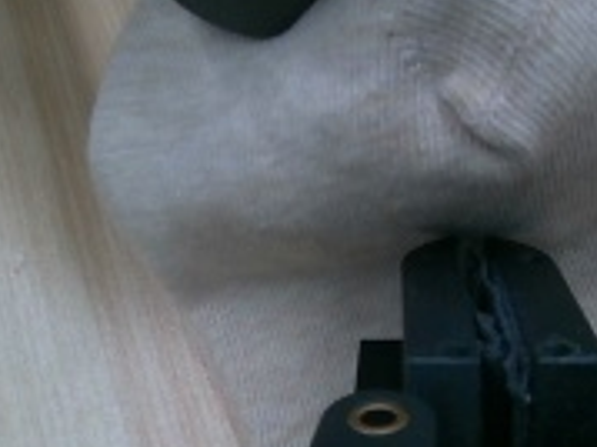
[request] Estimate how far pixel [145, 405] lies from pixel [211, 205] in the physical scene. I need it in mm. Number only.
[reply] 44
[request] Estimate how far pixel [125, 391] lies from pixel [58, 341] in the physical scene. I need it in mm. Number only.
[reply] 15
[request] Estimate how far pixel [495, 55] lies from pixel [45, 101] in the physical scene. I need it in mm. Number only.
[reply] 104
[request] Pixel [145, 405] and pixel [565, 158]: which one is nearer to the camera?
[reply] pixel [565, 158]
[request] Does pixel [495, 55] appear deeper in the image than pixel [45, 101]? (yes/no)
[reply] no
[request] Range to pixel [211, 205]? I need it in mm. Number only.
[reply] 86
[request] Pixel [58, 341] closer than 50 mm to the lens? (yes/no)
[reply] no
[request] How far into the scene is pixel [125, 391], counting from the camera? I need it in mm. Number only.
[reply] 117
